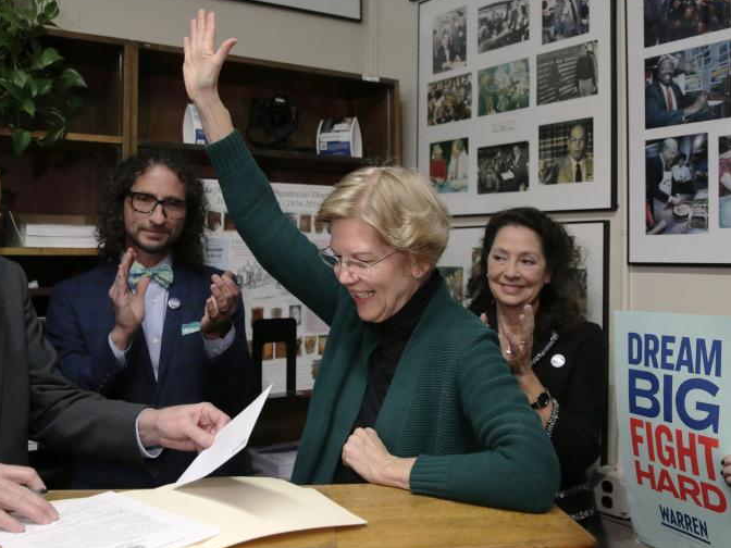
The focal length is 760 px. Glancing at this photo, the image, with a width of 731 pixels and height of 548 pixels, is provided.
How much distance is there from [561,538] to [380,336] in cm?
67

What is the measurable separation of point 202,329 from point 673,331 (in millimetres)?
1500

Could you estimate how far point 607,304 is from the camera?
280 cm

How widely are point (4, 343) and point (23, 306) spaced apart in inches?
4.8

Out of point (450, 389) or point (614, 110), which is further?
point (614, 110)

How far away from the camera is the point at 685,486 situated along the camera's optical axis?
1.70 meters

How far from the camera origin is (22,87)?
8.54ft

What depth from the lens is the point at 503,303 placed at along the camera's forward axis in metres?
2.63

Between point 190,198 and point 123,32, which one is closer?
point 190,198

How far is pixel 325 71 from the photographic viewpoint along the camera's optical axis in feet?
11.4

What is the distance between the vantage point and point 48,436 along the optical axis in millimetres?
1532

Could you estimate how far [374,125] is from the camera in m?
3.79

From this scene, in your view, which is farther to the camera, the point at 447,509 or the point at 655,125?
the point at 655,125

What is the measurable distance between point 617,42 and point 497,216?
0.78 meters

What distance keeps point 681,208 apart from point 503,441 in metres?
1.64

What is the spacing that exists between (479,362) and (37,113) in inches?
87.5

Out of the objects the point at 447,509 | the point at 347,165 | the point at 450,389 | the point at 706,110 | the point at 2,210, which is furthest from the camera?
the point at 347,165

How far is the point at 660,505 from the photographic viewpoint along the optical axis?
1776 mm

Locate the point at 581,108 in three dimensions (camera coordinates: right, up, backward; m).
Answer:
(0.83, 0.64, -2.91)

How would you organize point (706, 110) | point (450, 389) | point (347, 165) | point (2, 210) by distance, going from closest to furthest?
point (450, 389), point (706, 110), point (2, 210), point (347, 165)

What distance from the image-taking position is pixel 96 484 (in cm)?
234

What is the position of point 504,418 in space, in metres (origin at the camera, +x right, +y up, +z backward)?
(0.23, -0.24, -1.27)

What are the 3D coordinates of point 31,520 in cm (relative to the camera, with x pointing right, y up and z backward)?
(-44, -32, -100)
